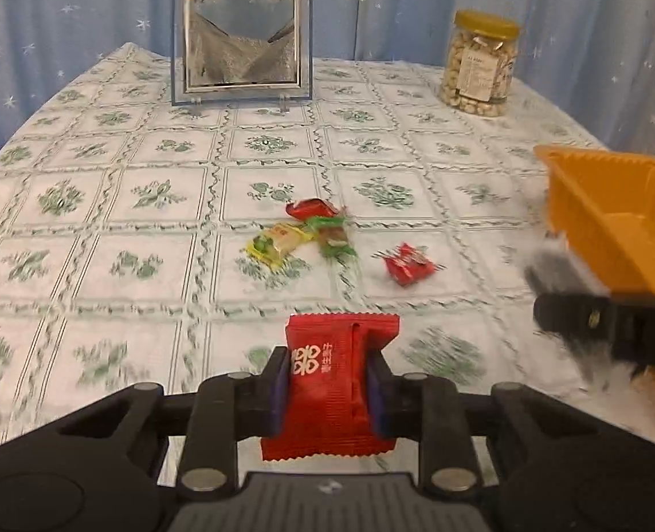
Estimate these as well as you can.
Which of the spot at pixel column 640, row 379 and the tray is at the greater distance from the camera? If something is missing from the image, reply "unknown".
Probably the tray.
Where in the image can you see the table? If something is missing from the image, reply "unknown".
column 54, row 292
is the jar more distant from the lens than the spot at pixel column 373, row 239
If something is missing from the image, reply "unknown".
Yes.
